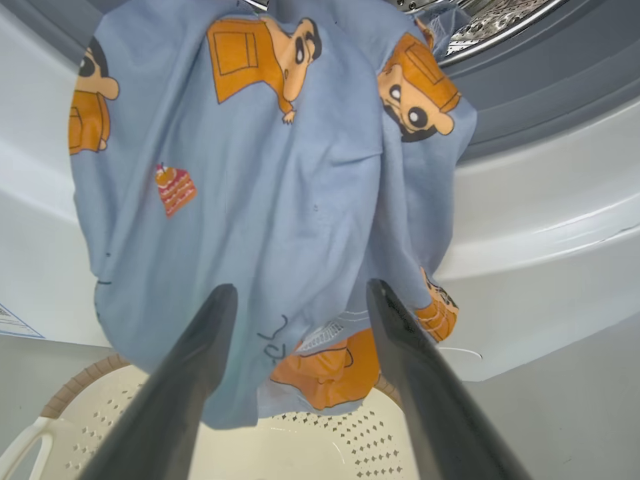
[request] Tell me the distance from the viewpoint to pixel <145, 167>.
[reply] Looks like 0.123 m.
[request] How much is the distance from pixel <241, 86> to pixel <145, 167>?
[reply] About 0.048 m.
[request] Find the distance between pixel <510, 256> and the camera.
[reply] Pixel <510, 256> sits about 0.210 m away.
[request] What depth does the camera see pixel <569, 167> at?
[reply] Maybe 0.164 m.
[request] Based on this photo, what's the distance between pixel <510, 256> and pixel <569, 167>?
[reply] approx 0.066 m
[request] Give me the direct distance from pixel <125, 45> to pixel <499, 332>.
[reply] approx 0.332 m
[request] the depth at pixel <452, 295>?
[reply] I'd say 0.238 m.
